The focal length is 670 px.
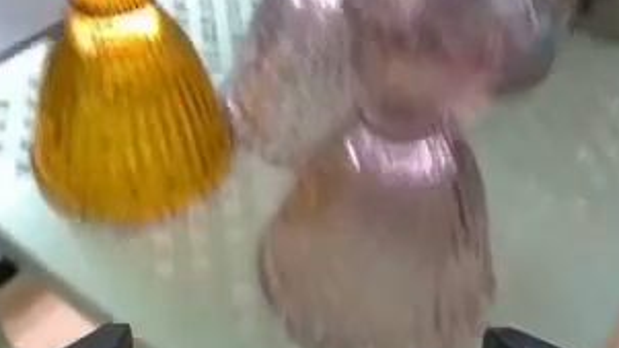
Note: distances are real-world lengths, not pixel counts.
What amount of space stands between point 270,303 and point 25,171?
0.095 metres

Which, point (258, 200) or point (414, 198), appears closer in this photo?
point (414, 198)

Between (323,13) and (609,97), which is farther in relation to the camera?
(609,97)

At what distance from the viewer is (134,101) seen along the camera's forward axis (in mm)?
191

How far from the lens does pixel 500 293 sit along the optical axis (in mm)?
195

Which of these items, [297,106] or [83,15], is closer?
[83,15]

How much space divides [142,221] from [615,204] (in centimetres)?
15.1

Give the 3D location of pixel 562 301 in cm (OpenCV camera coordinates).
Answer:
(7.2, 3.7, 19.4)

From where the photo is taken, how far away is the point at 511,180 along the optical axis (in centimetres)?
22.8

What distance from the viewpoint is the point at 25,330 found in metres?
0.337

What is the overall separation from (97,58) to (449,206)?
102 mm

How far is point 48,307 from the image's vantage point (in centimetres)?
34.9

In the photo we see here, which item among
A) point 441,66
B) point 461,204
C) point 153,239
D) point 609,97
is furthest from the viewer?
point 609,97

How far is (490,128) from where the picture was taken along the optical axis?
0.806ft

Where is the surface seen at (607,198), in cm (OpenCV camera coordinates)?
(9.6, 0.9, 22.5)

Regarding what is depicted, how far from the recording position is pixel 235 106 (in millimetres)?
228

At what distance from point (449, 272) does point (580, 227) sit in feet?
0.207

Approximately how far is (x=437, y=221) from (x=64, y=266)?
10.7 cm

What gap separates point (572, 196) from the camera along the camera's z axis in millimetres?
224

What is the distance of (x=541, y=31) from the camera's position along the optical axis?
24.2cm

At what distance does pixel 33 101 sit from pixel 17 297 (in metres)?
0.161

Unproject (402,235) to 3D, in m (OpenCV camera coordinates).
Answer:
(0.023, 0.016, 0.168)

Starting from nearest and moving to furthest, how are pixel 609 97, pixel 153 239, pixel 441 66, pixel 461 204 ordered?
pixel 441 66 < pixel 461 204 < pixel 153 239 < pixel 609 97
